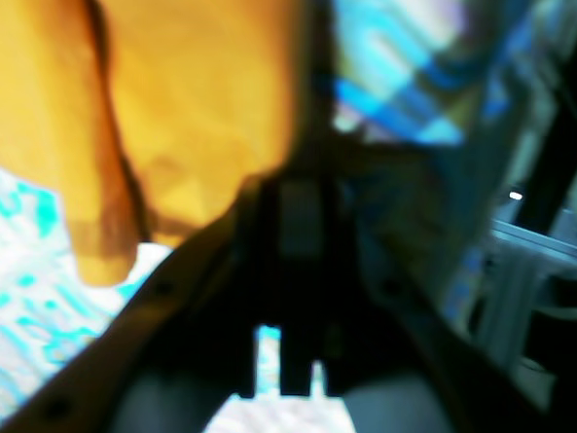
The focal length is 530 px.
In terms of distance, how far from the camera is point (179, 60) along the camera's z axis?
0.119 m

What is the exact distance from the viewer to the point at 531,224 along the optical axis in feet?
2.764

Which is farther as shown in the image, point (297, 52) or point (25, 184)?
point (25, 184)

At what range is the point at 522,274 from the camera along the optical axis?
2.686ft

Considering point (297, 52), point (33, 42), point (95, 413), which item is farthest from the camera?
point (33, 42)

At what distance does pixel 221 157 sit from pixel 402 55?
0.160ft

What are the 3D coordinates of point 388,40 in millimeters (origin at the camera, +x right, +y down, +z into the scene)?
(19, -33, 102)

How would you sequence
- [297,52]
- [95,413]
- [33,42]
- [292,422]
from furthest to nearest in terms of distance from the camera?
[292,422] → [33,42] → [297,52] → [95,413]

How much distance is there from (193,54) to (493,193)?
0.074 meters

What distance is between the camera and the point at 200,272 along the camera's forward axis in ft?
0.294

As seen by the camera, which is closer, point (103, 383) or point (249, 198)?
point (103, 383)

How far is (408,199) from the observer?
0.392 feet

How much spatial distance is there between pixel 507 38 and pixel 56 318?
0.760 ft

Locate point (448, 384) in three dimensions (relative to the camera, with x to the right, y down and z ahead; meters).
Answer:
(0.020, 0.021, 0.065)

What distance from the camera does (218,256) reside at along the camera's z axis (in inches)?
3.72

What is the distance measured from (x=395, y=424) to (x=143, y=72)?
95 mm

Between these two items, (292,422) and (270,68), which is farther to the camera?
(292,422)

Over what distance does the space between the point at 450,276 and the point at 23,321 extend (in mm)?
234

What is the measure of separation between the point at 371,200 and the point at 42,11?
0.292 feet

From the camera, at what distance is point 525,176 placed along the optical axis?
2.674 ft

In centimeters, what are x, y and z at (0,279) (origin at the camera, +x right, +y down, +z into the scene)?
(-14.2, 3.1, 26.0)

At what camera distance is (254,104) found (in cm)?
11.4

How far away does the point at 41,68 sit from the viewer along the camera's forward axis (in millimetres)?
134
